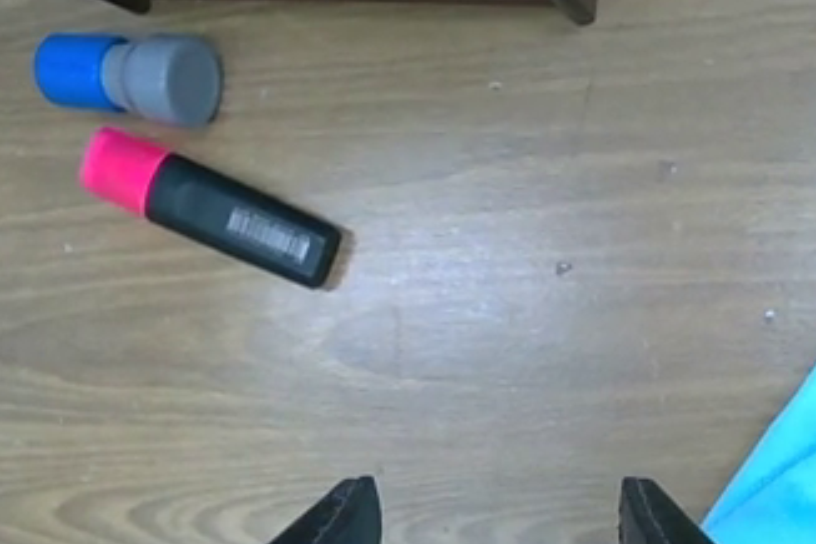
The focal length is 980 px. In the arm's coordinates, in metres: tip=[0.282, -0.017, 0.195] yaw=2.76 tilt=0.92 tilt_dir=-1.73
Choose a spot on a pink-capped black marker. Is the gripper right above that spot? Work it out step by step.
Pink-capped black marker: at (133, 173)
Going straight down, the gripper lands at: (675, 440)
Gap right in the image ≈ -0.196 m
Gap up in the image ≈ 0.098 m
Image right, in the arm's axes = (cos(yaw), sin(yaw)) = (cos(2.76), sin(2.76)) = (-0.928, 0.372)
Image up, in the arm's axes = (-sin(yaw), cos(yaw)) = (-0.372, -0.928)
Move = gap right × image right + gap up × image up = -0.196 × (-0.928, 0.372) + 0.098 × (-0.372, -0.928) = (0.145, -0.164) m
Goal = tip + move = (0.282, -0.017) + (0.145, -0.164) = (0.427, -0.181) m
Length of the move = √(0.145² + (-0.164)²) = 0.219 m
Lined up (within 0.02 m)? 0.219 ≥ 0.02, so no
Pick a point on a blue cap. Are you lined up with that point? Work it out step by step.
Blue cap: at (71, 56)
Going straight down, the gripper lands at: (675, 440)
Gap right in the image ≈ -0.215 m
Gap up in the image ≈ 0.141 m
Image right, in the arm's axes = (cos(yaw), sin(yaw)) = (cos(2.76), sin(2.76)) = (-0.928, 0.372)
Image up, in the arm's axes = (-sin(yaw), cos(yaw)) = (-0.372, -0.928)
Move = gap right × image right + gap up × image up = -0.215 × (-0.928, 0.372) + 0.141 × (-0.372, -0.928) = (0.147, -0.211) m
Goal = tip + move = (0.282, -0.017) + (0.147, -0.211) = (0.429, -0.228) m
Length of the move = √(0.147² + (-0.211)²) = 0.257 m
Lined up (within 0.02 m)? 0.257 ≥ 0.02, so no
